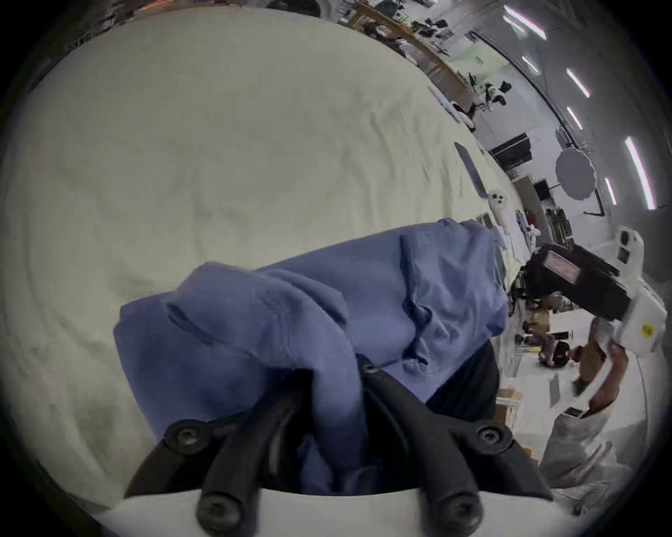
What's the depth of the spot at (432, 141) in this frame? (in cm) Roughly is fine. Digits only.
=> 31
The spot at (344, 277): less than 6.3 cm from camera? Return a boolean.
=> False
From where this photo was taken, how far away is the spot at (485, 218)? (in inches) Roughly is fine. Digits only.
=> 14
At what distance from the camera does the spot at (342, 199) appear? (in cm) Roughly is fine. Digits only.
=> 17
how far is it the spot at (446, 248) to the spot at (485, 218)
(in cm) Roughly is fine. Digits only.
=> 27
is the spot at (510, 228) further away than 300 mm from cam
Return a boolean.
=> True
